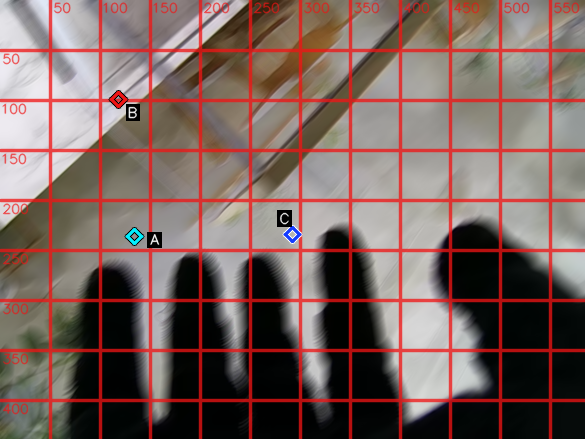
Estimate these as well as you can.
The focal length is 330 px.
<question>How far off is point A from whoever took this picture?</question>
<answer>59.6 centimetres</answer>
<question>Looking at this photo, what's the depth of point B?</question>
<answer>38.2 centimetres</answer>
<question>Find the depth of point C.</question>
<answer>66.3 centimetres</answer>
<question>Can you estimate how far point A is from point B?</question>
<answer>28.6 centimetres</answer>
